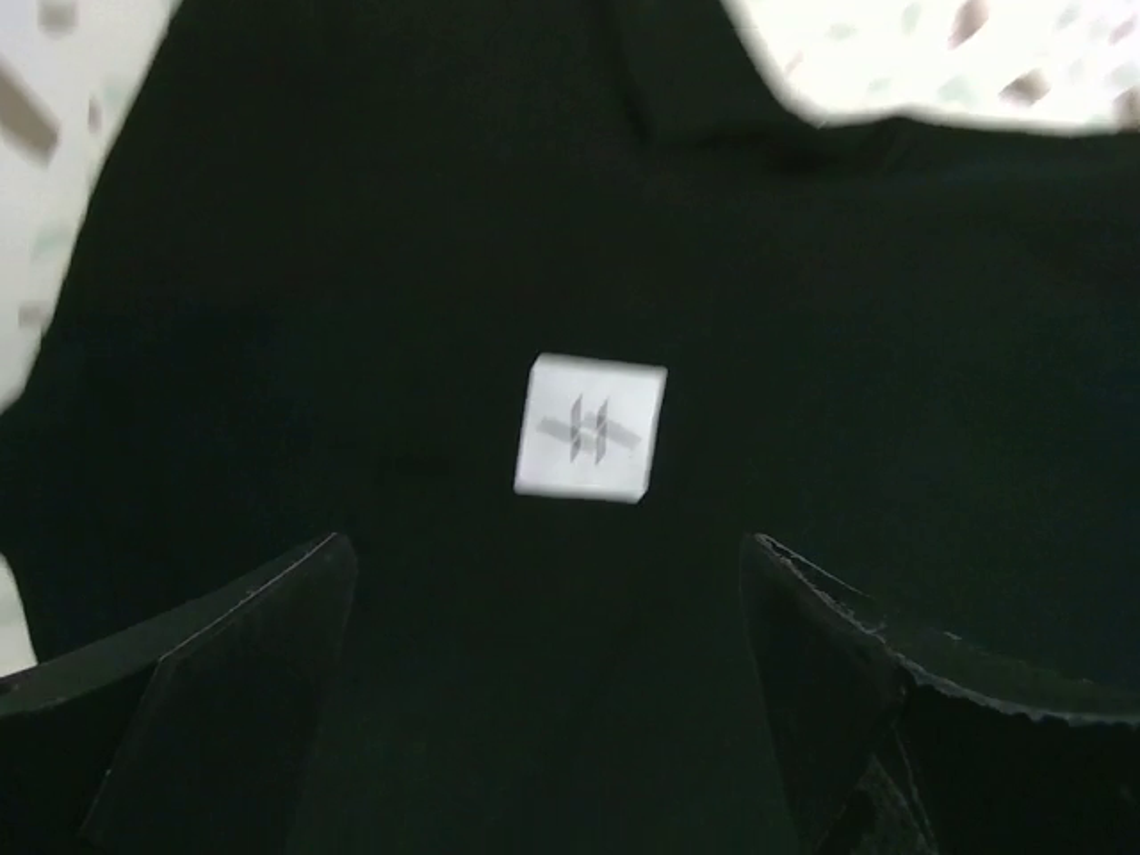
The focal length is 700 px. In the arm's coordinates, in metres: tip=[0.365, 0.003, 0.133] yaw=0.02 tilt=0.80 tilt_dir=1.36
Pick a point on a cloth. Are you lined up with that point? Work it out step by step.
Cloth: pixel (366, 205)
Spot straight below the gripper: (486, 480)
Offset right in the picture ≈ -0.041 m
Offset up in the picture ≈ 0.097 m
Picture right, in the arm's axes = (cos(yaw), sin(yaw)) = (cos(0.02), sin(0.02)) = (1.000, 0.020)
Picture up, in the arm's axes = (-sin(yaw), cos(yaw)) = (-0.020, 1.000)
Move = offset right × picture right + offset up × picture up = -0.041 × (1.000, 0.020) + 0.097 × (-0.020, 1.000) = (-0.043, 0.096) m
Target = tip + move = (0.365, 0.003) + (-0.043, 0.096) = (0.322, 0.099) m
Length of the move = √((-0.043)² + 0.096²) = 0.105 m
Lined up (within 0.02 m)? 0.105 ≥ 0.02, so no
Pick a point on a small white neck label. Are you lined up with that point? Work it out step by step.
Small white neck label: pixel (592, 410)
Spot straight below the gripper: (486, 480)
Offset right in the picture ≈ 0.041 m
Offset up in the picture ≈ 0.026 m
Picture right, in the arm's axes = (cos(yaw), sin(yaw)) = (cos(0.02), sin(0.02)) = (1.000, 0.020)
Picture up, in the arm's axes = (-sin(yaw), cos(yaw)) = (-0.020, 1.000)
Move = offset right × picture right + offset up × picture up = 0.041 × (1.000, 0.020) + 0.026 × (-0.020, 1.000) = (0.040, 0.027) m
Target = tip + move = (0.365, 0.003) + (0.040, 0.027) = (0.405, 0.030) m
Length of the move = √(0.040² + 0.027²) = 0.048 m
Lined up (within 0.02 m)? 0.048 ≥ 0.02, so no
